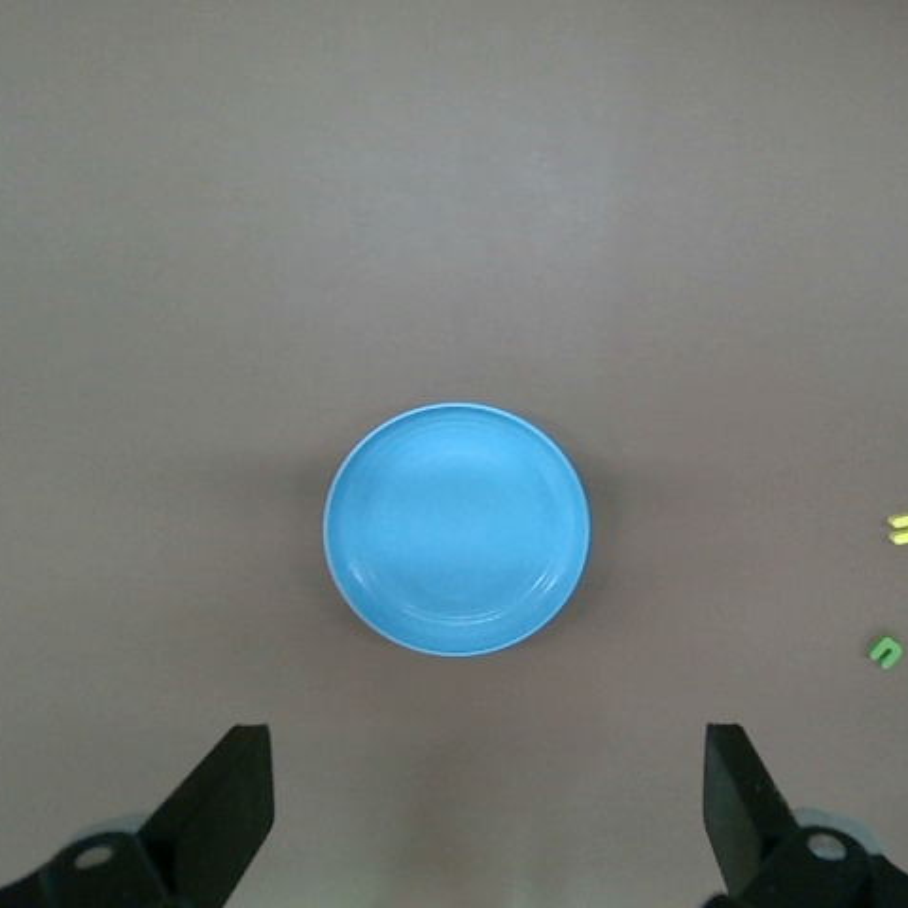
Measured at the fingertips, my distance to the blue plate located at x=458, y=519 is 0.408 m.
